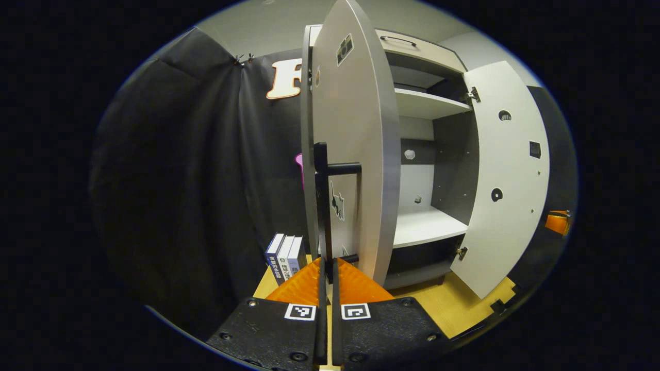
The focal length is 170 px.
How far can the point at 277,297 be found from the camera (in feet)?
0.222

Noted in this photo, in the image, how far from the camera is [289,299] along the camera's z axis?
6.6 cm
